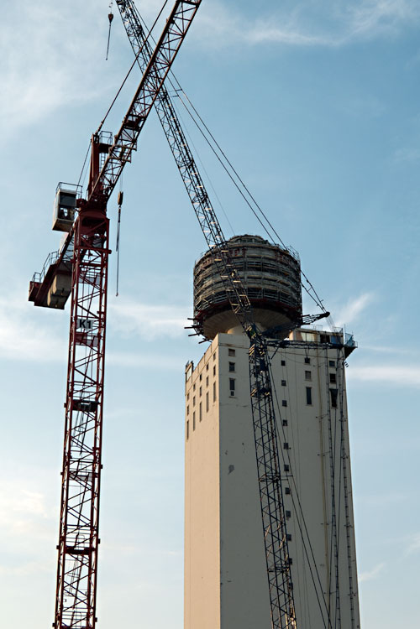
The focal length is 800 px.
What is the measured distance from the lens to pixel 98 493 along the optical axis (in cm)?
6397

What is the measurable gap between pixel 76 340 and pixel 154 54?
1037 inches

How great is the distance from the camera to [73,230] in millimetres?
75688

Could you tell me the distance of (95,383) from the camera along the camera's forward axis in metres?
67.9

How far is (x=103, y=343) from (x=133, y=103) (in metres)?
22.4

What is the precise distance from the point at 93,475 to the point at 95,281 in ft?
58.8

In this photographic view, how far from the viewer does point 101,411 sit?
220ft

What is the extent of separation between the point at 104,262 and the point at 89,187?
25.3 feet

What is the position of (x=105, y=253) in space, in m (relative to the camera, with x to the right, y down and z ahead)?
(-9.58, -5.58, 73.50)

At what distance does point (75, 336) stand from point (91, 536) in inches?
667

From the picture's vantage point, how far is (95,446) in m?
65.0

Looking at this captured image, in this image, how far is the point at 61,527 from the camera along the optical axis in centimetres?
6272

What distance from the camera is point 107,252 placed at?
241ft

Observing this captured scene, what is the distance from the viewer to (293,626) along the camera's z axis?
79.6m

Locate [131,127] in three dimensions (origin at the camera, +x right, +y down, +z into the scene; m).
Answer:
(-7.25, -17.26, 74.12)

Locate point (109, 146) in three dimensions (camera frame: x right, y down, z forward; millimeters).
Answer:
(-9529, -15988, 76188)

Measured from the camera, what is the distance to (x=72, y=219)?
7769 centimetres
